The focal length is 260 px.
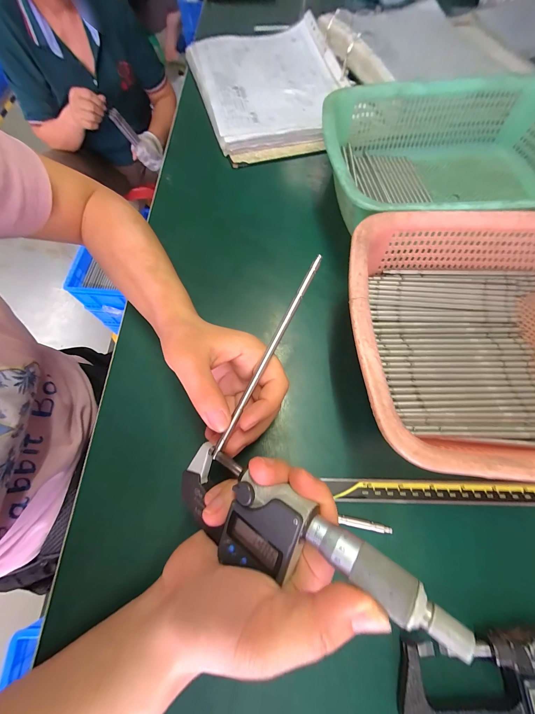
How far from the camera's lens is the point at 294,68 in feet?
1.405

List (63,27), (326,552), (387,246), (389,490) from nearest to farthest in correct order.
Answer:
(326,552)
(389,490)
(387,246)
(63,27)

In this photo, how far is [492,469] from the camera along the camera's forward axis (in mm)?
154

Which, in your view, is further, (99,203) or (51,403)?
(51,403)

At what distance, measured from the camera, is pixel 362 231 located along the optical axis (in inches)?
9.06

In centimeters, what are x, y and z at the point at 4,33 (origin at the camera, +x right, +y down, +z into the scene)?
(-63.0, -77.3, 62.4)

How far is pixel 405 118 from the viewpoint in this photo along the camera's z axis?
0.344m

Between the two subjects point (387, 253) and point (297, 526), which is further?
point (387, 253)

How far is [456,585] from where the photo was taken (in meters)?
0.194

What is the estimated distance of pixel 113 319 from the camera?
0.912 m

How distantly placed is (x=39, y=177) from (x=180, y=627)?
0.316m

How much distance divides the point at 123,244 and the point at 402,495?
0.322 m

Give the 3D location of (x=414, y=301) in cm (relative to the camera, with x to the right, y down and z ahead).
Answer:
(15.1, -5.7, 26.7)

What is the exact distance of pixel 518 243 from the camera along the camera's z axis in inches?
9.97

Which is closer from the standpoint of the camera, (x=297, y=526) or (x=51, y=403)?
(x=297, y=526)

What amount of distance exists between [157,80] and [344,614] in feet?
4.180

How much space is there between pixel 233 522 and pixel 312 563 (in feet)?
0.153

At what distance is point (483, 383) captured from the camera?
233 mm

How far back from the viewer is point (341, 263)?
11.79 inches

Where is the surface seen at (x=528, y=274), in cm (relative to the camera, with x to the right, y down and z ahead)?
(27.7, -8.7, 27.6)

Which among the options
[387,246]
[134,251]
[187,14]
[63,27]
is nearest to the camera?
[134,251]

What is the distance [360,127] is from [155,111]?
90.0 cm

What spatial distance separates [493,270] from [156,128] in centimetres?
115.0
